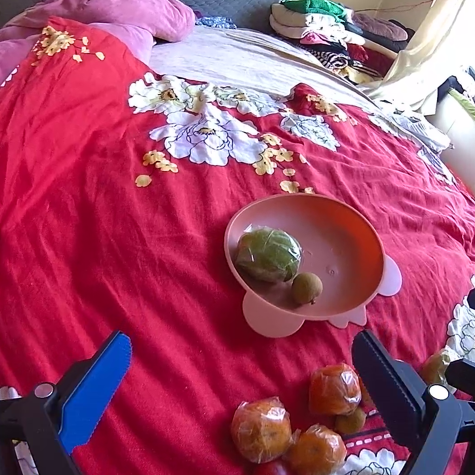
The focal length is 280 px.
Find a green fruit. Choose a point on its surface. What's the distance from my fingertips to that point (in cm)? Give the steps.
Where the fingertips would meet: at (239, 331), depth ≈ 13.1 cm
Green fruit: at (268, 253), depth ≈ 21.2 cm
Forward = object depth − fingertip depth = 21.2 − 13.1 = 8.1 cm
Right of the fingertips ≈ 2.2 cm
Down from the fingertips ≈ -4.0 cm
Total distance = √(forward² + right² + down²) = √(8.1² + 2.2² + (-4.0)²) = 9.3 cm
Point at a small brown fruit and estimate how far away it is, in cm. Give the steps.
Location: (306, 285)
Opposite edges: (291, 288), (322, 288)
Apparent size = 322 − 291 = 31 px
Real size ≈ 2.6 cm
Depth = focal length × real size / apparent size = 280 × 2.6 / 31 = 23.5 cm
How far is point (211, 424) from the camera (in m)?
0.155
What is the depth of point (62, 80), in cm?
22.0
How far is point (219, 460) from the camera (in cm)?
13.9
